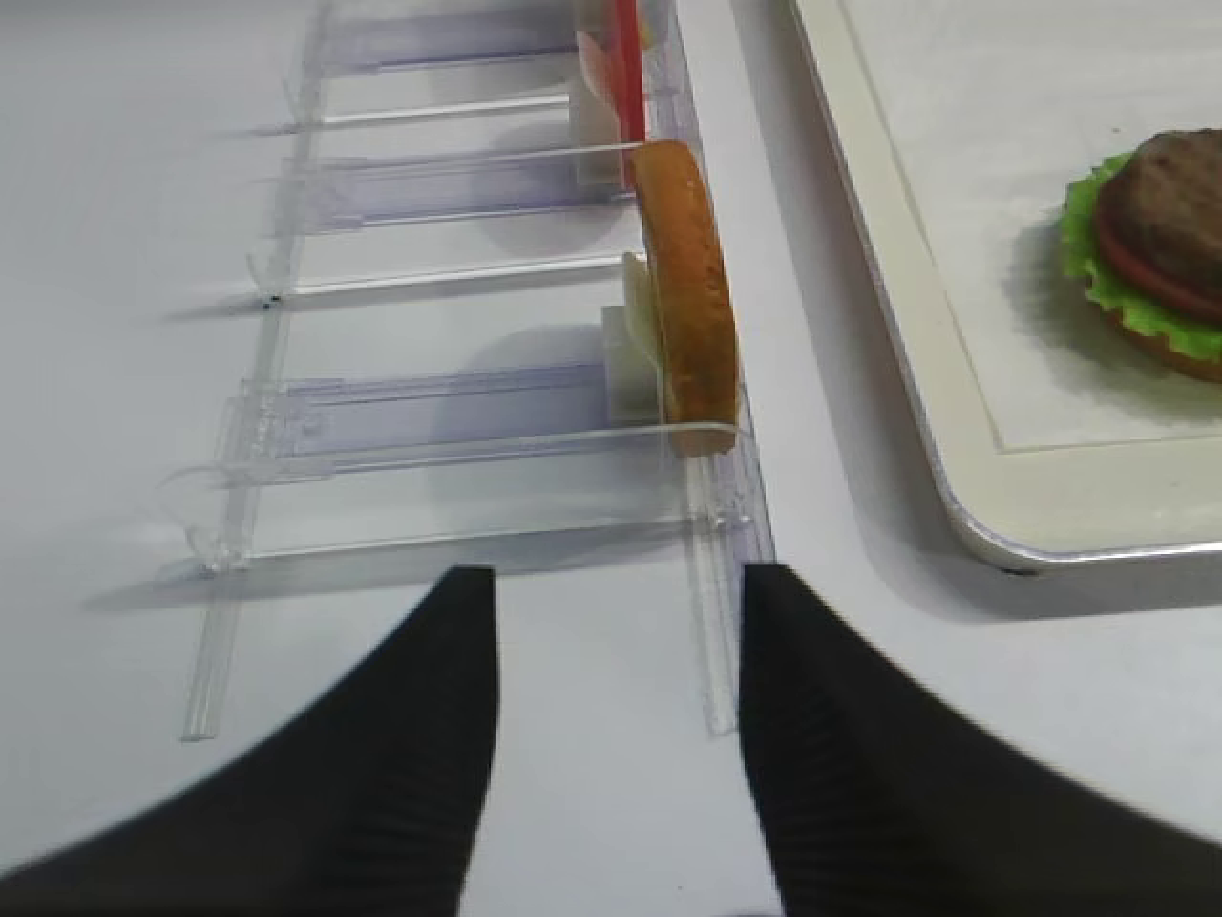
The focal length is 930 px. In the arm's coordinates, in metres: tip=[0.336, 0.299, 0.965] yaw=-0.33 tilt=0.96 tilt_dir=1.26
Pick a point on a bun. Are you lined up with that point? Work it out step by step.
Bun: at (684, 287)
Where the gripper would land if lowered vertically: (633, 864)
Offset right in the picture ≈ 0.020 m
Offset up in the picture ≈ 0.140 m
Picture right, in the arm's axes = (cos(yaw), sin(yaw)) = (cos(-0.33), sin(-0.33)) = (0.946, -0.324)
Picture up, in the arm's axes = (-sin(yaw), cos(yaw)) = (0.324, 0.946)
Move = offset right × picture right + offset up × picture up = 0.020 × (0.946, -0.324) + 0.140 × (0.324, 0.946) = (0.064, 0.126) m
Target = tip + move = (0.336, 0.299) + (0.064, 0.126) = (0.400, 0.425) m
Distance to move = √(0.064² + 0.126²) = 0.141 m
Lined up (within 0.02 m)? 0.141 ≥ 0.02, so no
